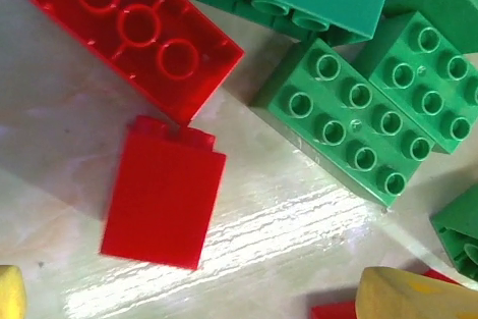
In a left-right mirrored copy of this photo, which side shows the smaller red block seen at 163,192, right or left?
a: right
b: left
a
Which direction, left or right, should a viewer glance to move from the smaller red block seen at 163,192 over to the studs-up green brick seen at 353,121 in this picture?
a: right
b: left
a
If a robot mixed up left and right and fetched what it thought was the right one of the studs-up green brick seen at 353,121 and the upturned red brick seen at 134,16 in this image, which would it bring, the studs-up green brick seen at 353,121 or the upturned red brick seen at 134,16?
a: the upturned red brick
b: the studs-up green brick
a
After a quarter turn clockwise of the image, which of the upturned red brick seen at 134,16 or the smaller red block seen at 163,192 lies closer to the right edge?
a: the upturned red brick
b: the smaller red block
a
